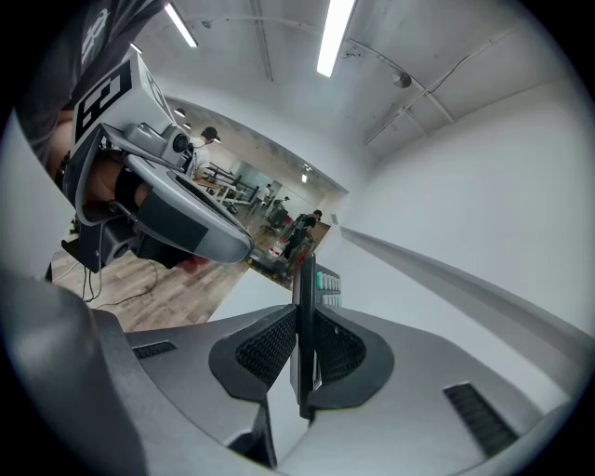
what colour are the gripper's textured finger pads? Black
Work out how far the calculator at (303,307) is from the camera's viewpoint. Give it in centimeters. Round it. about 10 cm
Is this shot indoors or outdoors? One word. Indoors
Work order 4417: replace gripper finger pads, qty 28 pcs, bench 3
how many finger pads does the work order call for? The work order calls for 28 pcs.
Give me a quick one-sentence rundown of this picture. A fisheye view along a gripper with its fingers closed around a thin dark object, with another hand-held gripper device at the left and people working in a large room behind.
